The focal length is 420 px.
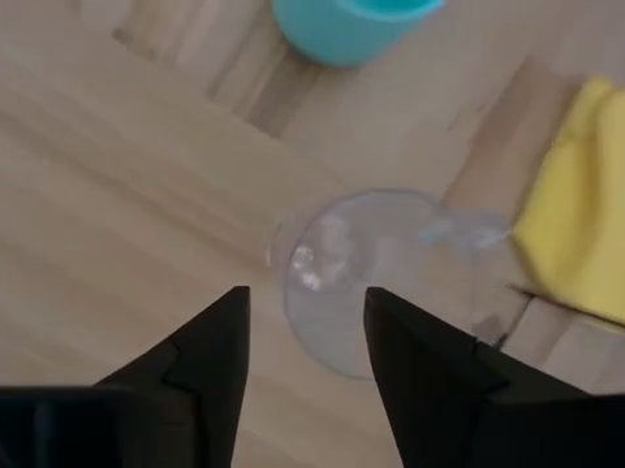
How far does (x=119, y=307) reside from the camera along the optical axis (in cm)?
21.6

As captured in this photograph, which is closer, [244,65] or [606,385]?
[244,65]

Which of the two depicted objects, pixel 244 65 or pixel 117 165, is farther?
pixel 244 65

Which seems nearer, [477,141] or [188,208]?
[188,208]

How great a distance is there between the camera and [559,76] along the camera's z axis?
311 millimetres

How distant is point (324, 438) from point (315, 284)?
0.096m

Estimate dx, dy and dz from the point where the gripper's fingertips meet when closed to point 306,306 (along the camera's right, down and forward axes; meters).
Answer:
(-0.004, 0.021, 0.131)

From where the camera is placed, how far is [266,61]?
0.264 meters

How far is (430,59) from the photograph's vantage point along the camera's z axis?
0.947ft

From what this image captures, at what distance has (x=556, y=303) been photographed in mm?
331

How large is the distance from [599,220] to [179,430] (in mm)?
315

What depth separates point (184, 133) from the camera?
0.215 meters

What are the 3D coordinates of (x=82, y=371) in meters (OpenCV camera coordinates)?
(-0.124, 0.074, 0.215)

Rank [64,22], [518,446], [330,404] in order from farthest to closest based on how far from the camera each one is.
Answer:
[330,404] > [64,22] > [518,446]

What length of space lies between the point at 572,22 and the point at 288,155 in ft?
0.766

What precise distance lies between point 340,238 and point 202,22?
0.156m

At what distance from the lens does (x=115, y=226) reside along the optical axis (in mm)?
212

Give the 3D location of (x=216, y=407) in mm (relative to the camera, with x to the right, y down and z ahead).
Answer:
(-16, 28, 67)

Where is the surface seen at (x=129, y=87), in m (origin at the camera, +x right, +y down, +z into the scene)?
(-0.094, -0.075, 0.207)

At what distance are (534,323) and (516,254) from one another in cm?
5.6

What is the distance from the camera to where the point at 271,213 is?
231 millimetres

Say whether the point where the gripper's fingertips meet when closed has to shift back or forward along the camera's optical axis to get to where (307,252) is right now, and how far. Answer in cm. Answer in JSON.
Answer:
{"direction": "forward", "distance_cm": 12.8}

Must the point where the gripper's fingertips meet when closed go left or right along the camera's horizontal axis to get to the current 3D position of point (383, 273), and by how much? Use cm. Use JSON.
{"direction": "right", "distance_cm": 4.0}

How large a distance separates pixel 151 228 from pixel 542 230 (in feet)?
0.846

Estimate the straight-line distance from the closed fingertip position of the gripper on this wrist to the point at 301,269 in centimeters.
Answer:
12.8

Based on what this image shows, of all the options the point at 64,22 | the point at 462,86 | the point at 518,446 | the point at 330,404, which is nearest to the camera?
the point at 518,446

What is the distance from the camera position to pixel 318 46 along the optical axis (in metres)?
0.235
